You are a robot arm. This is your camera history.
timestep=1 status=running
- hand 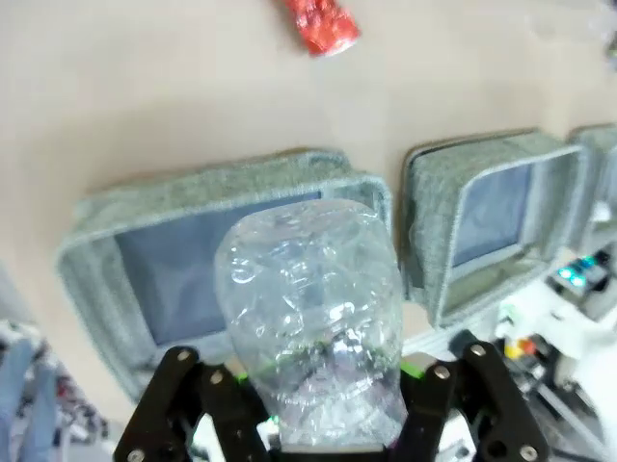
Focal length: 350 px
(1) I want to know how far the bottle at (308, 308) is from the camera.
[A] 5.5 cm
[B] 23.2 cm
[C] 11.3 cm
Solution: C
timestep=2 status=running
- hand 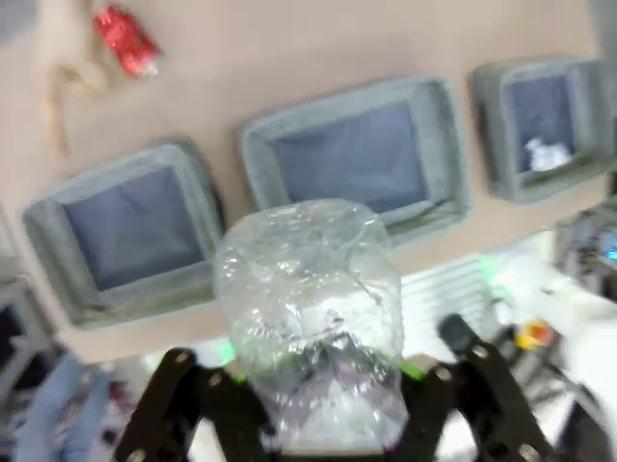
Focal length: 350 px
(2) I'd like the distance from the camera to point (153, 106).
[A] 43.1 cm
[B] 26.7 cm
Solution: A
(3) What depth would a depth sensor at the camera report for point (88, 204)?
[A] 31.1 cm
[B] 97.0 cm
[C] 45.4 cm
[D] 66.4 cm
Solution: C
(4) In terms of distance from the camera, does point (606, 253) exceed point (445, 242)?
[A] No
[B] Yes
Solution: B
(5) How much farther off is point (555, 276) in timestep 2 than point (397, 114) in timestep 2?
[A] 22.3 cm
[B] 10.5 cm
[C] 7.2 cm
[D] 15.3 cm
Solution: D
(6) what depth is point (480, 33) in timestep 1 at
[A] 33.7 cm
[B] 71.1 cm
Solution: A
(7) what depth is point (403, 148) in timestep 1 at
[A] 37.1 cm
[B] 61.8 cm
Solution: A
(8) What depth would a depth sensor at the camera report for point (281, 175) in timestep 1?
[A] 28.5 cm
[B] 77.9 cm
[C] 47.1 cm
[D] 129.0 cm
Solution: A
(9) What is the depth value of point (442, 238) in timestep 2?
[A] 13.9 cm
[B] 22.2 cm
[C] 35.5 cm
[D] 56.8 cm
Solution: D
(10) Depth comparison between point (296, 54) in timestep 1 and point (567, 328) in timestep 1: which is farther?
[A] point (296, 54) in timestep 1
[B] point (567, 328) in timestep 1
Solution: B
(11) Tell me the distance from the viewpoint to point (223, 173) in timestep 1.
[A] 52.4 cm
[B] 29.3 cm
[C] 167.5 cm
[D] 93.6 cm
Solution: B
